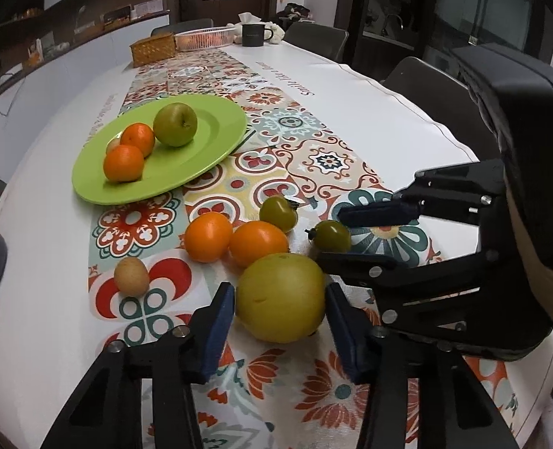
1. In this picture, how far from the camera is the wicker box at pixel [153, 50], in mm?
548 mm
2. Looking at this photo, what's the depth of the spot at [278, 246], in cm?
14.1 cm
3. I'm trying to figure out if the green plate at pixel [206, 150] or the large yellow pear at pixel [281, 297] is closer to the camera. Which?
The large yellow pear
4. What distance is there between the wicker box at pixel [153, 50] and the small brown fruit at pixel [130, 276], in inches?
33.0 in
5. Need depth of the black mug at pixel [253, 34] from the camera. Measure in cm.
63.6 cm
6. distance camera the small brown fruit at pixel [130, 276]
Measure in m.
0.124 m
